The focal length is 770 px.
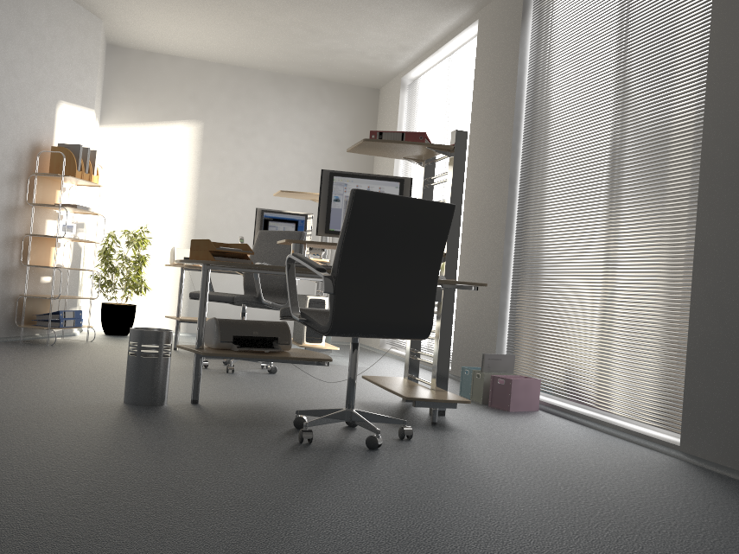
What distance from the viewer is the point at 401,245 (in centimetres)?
317

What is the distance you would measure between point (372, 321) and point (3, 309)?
14.1 feet

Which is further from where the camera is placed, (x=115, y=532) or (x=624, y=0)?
(x=624, y=0)

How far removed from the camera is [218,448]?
296cm

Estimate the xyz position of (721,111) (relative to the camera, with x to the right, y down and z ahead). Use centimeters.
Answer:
(158, -75, 341)

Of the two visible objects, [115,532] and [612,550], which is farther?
[612,550]

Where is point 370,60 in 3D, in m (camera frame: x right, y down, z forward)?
(0.01, -2.21, 7.85)

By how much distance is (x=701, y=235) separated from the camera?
3466mm

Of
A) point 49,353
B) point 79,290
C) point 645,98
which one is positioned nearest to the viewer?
point 645,98

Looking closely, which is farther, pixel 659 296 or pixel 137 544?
pixel 659 296

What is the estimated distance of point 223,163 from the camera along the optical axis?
843cm

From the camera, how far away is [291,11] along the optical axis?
6.63m

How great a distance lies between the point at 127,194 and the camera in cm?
817

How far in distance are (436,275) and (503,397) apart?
5.11 ft

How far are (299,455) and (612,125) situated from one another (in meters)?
2.68

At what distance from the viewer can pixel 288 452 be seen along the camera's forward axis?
2979mm

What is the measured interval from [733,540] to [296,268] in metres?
2.16

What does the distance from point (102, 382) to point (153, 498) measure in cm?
237

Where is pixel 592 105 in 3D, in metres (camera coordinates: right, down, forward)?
(1.35, -1.03, 4.59)

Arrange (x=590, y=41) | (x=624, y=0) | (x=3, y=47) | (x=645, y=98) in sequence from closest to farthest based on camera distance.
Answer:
(x=645, y=98) → (x=624, y=0) → (x=590, y=41) → (x=3, y=47)

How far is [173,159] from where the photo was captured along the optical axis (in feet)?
27.2

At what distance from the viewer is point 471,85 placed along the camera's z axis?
21.2ft

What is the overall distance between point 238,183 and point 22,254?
2.63 m
